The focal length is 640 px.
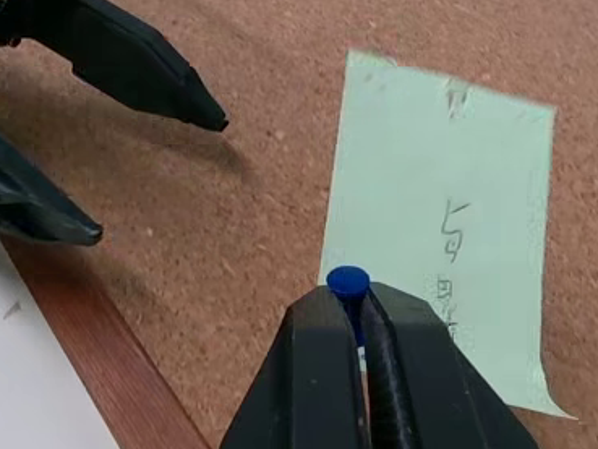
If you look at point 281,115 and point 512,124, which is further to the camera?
point 281,115

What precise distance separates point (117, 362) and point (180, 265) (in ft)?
0.116

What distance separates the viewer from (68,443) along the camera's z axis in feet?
0.541

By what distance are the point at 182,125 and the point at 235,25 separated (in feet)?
0.209

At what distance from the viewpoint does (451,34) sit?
0.264 meters

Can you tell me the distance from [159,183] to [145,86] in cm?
3.2

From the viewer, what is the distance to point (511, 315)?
148mm

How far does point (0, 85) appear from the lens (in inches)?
9.61

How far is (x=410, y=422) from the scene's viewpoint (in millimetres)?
67

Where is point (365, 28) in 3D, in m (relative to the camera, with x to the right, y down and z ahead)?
(0.027, -0.081, 0.267)

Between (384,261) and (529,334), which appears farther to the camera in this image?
(529,334)

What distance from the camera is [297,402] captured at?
0.068m

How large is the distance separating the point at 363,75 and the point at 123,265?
93mm

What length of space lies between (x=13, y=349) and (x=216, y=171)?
84 millimetres

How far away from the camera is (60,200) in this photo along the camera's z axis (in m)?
0.151

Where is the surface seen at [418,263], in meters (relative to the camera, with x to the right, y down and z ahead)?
(0.024, 0.008, 0.131)

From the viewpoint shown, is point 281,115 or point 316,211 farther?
point 281,115

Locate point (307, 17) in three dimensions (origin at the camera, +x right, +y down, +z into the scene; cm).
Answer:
(0.3, -8.7, 27.1)

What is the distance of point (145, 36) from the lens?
0.645 feet

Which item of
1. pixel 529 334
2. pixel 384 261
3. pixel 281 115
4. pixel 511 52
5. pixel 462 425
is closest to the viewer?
pixel 462 425

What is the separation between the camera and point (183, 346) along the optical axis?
0.173 metres

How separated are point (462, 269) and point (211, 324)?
0.249ft

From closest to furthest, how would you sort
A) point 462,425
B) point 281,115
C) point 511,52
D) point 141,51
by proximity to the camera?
point 462,425
point 141,51
point 281,115
point 511,52
